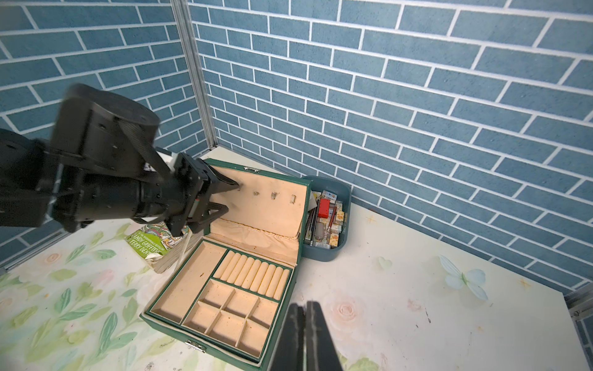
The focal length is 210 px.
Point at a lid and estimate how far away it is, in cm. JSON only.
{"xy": [260, 226], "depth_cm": 46.0}
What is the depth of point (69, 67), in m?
0.487
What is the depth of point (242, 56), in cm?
63.0
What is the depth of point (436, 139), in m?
0.481
